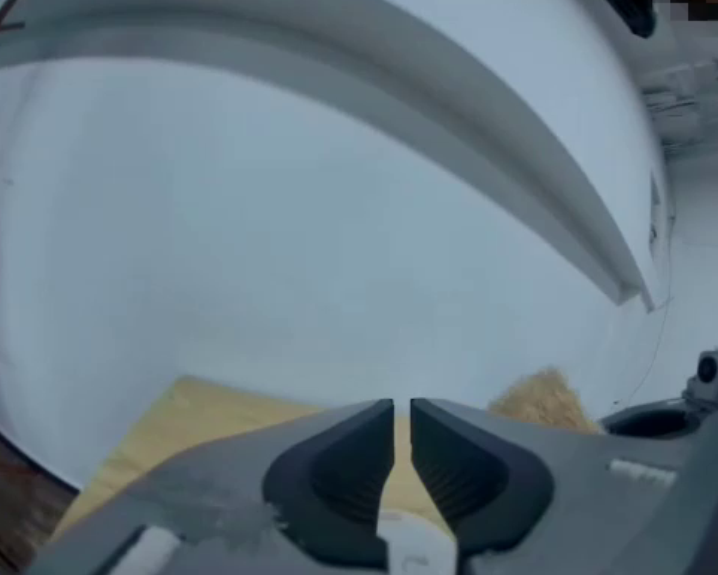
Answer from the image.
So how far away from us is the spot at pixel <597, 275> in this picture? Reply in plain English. The estimated depth of the spot at pixel <597, 275> from the camera is 66.6 centimetres.
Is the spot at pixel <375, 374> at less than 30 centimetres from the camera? no
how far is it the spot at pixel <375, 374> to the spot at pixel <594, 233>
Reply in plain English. The spot at pixel <375, 374> and the spot at pixel <594, 233> are 92.0 centimetres apart.
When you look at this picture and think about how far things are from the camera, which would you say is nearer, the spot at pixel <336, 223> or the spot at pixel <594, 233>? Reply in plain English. The spot at pixel <336, 223> and the spot at pixel <594, 233> differ in depth, and the closer of them is the spot at pixel <336, 223>.
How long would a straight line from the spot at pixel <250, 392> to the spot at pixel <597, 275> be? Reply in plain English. The spot at pixel <250, 392> and the spot at pixel <597, 275> are 132.3 centimetres apart.
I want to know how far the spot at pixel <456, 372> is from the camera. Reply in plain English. In this image, the depth of the spot at pixel <456, 372> is roughly 53.5 centimetres.
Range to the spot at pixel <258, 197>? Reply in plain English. The spot at pixel <258, 197> appears at a camera distance of 39.5 centimetres.
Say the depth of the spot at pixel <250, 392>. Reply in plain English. Along the camera's viewing axis, the spot at pixel <250, 392> is 43.9 centimetres out.
